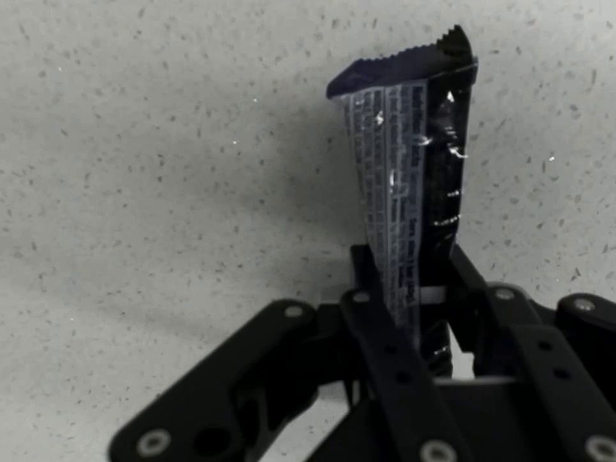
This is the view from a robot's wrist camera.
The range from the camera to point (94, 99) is 18 centimeters.
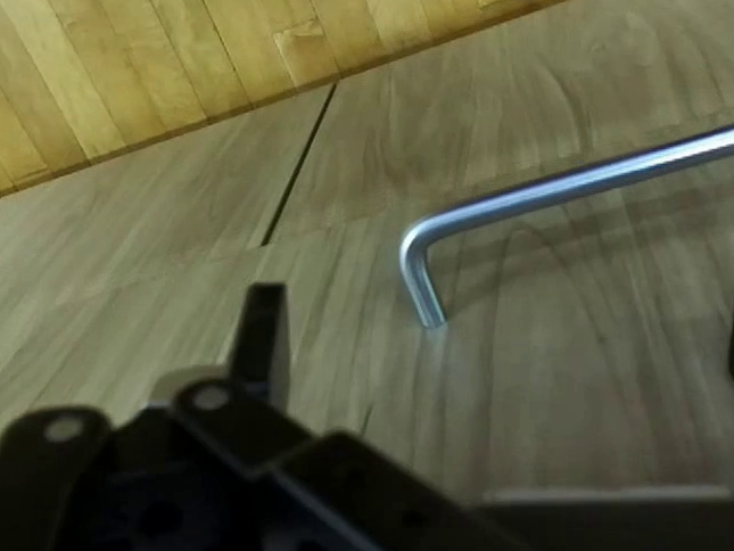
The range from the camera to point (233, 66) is 95 centimeters.
